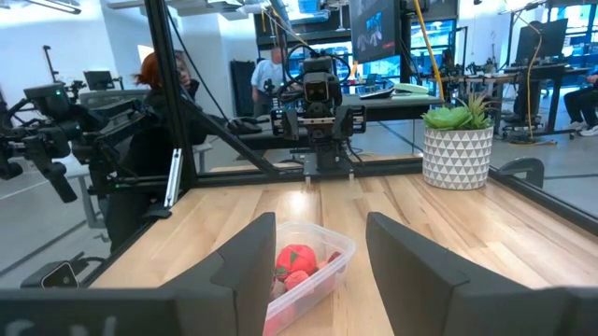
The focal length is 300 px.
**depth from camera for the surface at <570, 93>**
3.59 m

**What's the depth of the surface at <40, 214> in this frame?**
2.78 m

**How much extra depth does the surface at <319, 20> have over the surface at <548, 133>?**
0.87 m

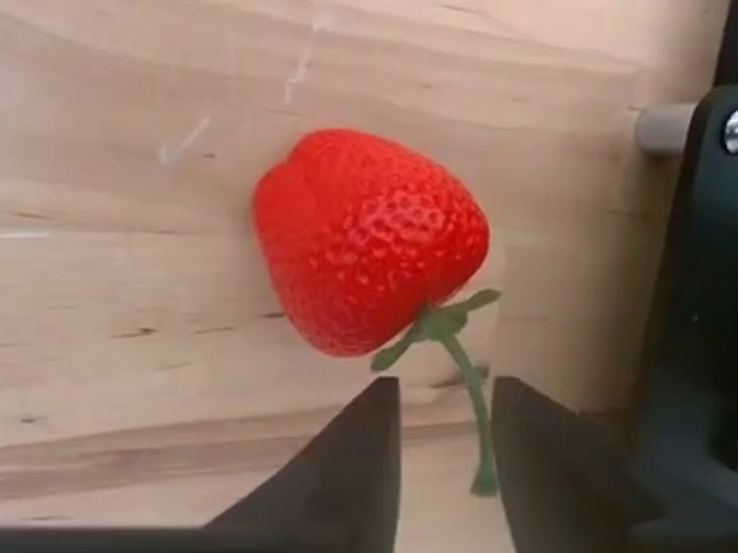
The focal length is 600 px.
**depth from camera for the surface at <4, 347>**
0.12 m

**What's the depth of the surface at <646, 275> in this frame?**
0.17 m

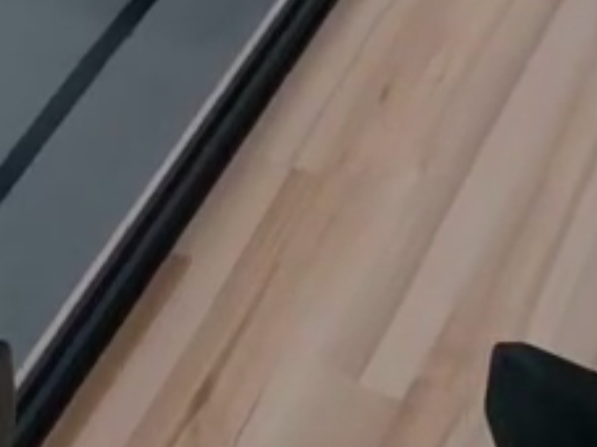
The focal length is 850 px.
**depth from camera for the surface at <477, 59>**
0.51 m

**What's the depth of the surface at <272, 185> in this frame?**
0.49 m

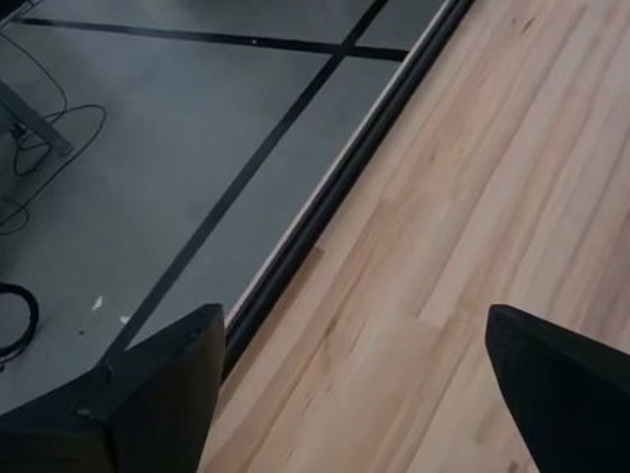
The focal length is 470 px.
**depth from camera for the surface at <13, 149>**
2.74 m

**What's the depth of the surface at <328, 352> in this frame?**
0.41 m

